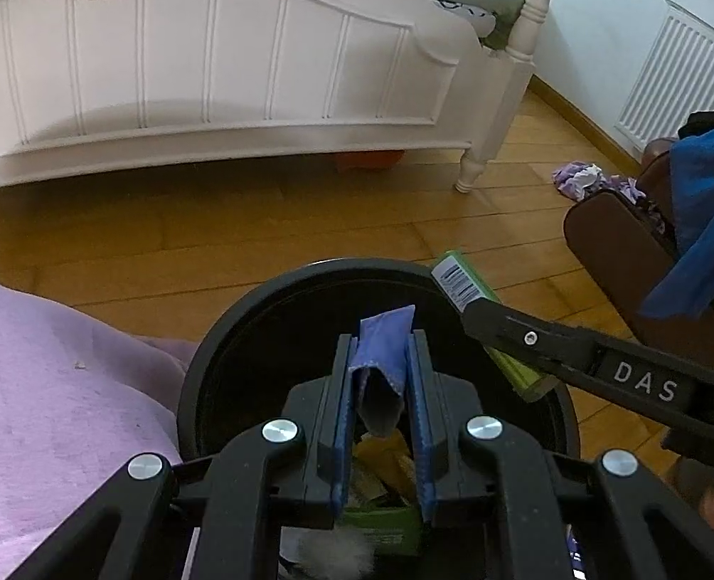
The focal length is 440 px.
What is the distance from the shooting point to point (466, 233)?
1.124 m

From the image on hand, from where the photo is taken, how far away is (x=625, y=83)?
1.434 metres

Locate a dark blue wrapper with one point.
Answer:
[382, 356]

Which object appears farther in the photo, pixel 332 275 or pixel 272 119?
pixel 272 119

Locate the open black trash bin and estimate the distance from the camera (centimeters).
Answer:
[250,327], 31.5 centimeters

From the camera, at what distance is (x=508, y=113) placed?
1.029 m

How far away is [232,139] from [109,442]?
2.771ft

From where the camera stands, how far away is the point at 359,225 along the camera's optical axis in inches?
41.77

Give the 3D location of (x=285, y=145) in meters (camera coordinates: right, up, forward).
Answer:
(-0.162, 0.317, 0.924)

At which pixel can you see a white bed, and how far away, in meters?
[144, 64], 0.656 meters

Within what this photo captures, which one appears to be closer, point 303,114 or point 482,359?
point 482,359

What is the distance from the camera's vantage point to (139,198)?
0.973 metres

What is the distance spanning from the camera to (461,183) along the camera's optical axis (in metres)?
1.223

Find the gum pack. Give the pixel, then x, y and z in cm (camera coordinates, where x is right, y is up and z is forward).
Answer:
[464, 281], at (5.2, 0.4, 20.9)

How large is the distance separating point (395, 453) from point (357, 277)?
250 mm

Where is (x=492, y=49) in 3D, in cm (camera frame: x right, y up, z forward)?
(33.3, 58.8, 92.3)

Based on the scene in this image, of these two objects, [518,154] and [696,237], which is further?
[518,154]

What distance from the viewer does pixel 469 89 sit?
0.971m

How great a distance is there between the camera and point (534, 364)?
0.160m

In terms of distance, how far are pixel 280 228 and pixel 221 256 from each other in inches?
6.42

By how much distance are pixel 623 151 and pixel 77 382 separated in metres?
1.972
